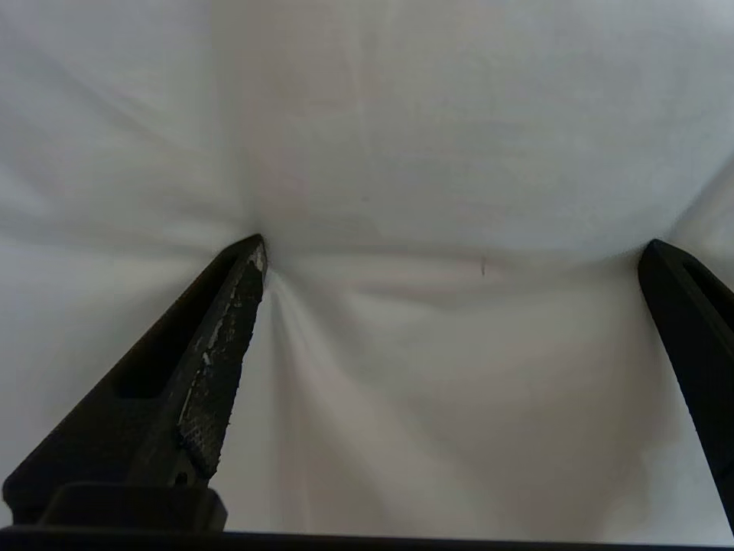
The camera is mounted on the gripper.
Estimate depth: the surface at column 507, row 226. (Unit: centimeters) 14.1 cm
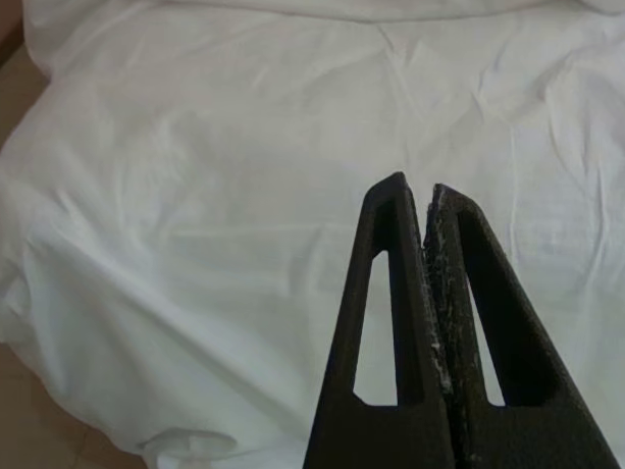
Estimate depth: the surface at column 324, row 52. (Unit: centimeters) 49.8 cm
